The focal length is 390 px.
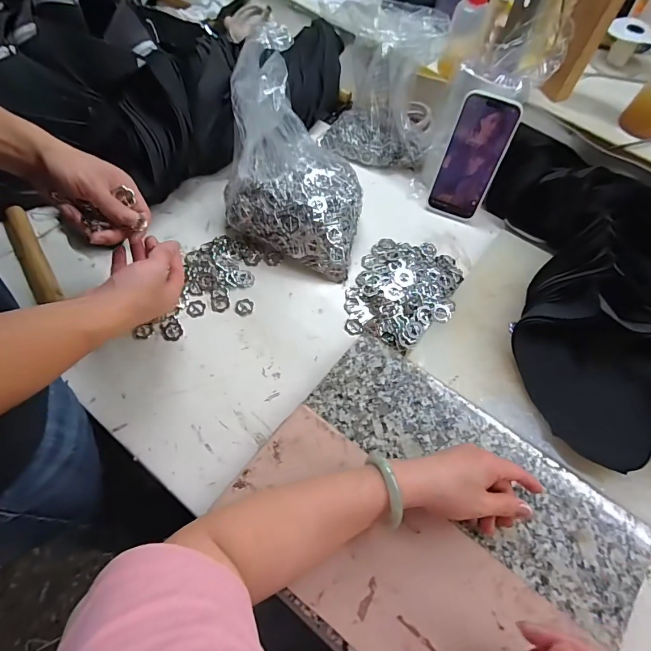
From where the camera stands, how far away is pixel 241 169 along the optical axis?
0.533 metres

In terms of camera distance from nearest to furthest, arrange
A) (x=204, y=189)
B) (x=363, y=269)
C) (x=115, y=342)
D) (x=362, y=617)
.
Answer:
(x=362, y=617) < (x=115, y=342) < (x=363, y=269) < (x=204, y=189)

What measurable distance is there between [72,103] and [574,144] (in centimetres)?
75.9

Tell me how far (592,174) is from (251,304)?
500 mm

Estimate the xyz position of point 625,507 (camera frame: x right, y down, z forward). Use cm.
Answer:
(32.4, 19.7, 41.1)

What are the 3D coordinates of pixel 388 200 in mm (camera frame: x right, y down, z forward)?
(103, -202, 644)

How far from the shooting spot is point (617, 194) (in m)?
0.544

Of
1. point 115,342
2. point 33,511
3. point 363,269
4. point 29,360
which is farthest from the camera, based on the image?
point 363,269

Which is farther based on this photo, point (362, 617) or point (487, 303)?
point (487, 303)

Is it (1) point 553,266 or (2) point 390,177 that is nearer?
(1) point 553,266

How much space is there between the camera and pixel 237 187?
22.19 inches

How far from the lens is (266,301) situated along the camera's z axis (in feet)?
1.790

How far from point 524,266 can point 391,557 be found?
1.390ft

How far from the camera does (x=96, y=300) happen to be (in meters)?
0.341

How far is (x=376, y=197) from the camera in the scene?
64.8 cm

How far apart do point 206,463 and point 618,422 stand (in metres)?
0.478

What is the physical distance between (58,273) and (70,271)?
0.014 m

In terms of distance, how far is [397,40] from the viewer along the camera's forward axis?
1.883 feet

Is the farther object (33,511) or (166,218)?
(166,218)

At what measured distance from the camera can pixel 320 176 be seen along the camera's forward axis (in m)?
0.556

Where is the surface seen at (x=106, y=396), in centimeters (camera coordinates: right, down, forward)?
(-26.3, 8.5, 46.9)

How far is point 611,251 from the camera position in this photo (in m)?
0.476

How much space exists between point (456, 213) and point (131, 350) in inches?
20.43
